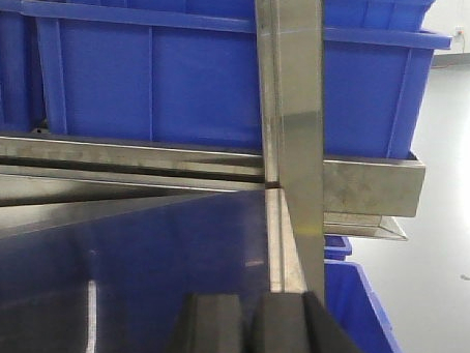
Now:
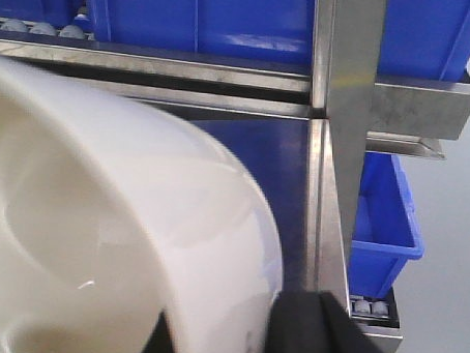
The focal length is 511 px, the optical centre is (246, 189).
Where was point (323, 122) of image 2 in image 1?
[278, 190]
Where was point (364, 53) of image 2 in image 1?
[310, 118]
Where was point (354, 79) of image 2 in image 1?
[303, 146]
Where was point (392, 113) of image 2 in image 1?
[347, 189]
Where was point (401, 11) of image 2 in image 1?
[340, 93]
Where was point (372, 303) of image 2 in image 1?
out of view
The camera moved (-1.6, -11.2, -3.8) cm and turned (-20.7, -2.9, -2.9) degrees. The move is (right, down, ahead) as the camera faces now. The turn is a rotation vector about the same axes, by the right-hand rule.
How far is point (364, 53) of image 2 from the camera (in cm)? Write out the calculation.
Match in image 1: (310, 118)
Lens distortion: small
Corrected for the turn = (310, 118) rotated by (20.7, 2.9, 2.9) degrees = (356, -86)
Parallax in y = -86 - 53 = -139 px
Pixels from centre = -86 - 189 = -275 px
Depth = (focal length · move down - pixels from centre · move ahead) / parallax = (511 · (-11.2) - (-275) · (-3.8)) / (-139) = (-5723.2 - 1045) / (-139) = -6768.2 / (-139) = 48.7 cm
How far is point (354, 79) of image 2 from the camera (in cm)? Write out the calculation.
Match in image 1: (303, 146)
Lens distortion: small
Corrected for the turn = (303, 146) rotated by (20.7, 2.9, 2.9) degrees = (344, -52)
Parallax in y = -52 - 79 = -131 px
Pixels from centre = -52 - 189 = -241 px
Depth = (focal length · move down - pixels from centre · move ahead) / parallax = (511 · (-11.2) - (-241) · (-3.8)) / (-131) = (-5723.2 - 915.8) / (-131) = -6639 / (-131) = 50.7 cm
